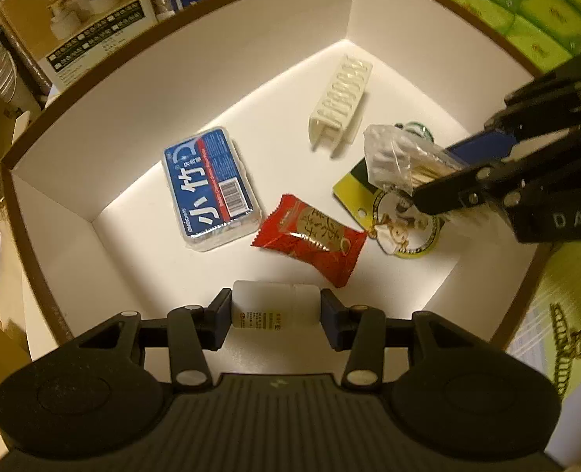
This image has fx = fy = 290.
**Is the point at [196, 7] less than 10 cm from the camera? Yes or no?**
no

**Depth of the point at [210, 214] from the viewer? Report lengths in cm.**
18.9 cm

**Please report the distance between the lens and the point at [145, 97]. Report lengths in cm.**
16.7 cm

